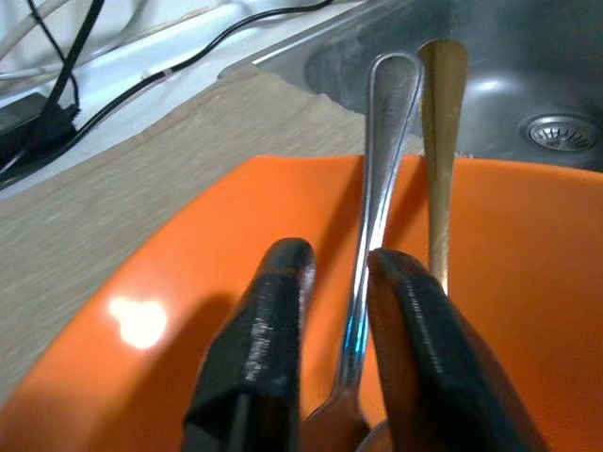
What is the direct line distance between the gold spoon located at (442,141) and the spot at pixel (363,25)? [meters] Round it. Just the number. 0.37
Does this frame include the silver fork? Nope
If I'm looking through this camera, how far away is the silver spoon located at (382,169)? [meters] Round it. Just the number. 0.13
